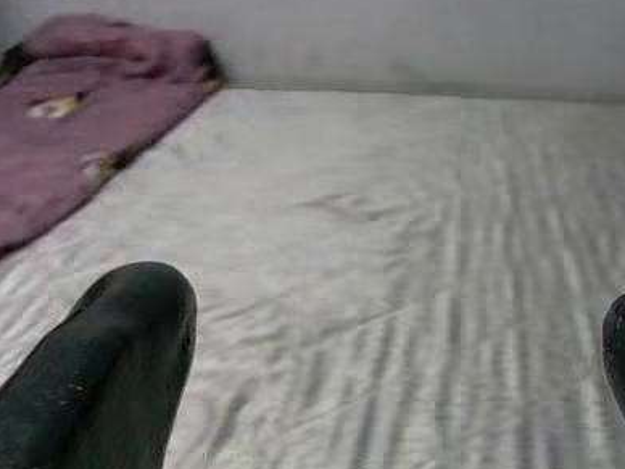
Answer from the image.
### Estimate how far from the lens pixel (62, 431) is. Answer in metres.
I'd estimate 0.063 metres.

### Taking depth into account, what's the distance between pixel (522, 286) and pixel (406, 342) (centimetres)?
Best guess: 17.2 centimetres.

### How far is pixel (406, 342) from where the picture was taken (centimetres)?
It's roughly 65.5 centimetres from the lens.

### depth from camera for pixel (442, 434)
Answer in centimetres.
Pixel (442, 434) sits about 54.4 centimetres away.

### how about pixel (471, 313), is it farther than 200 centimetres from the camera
No

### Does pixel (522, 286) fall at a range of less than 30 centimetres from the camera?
No

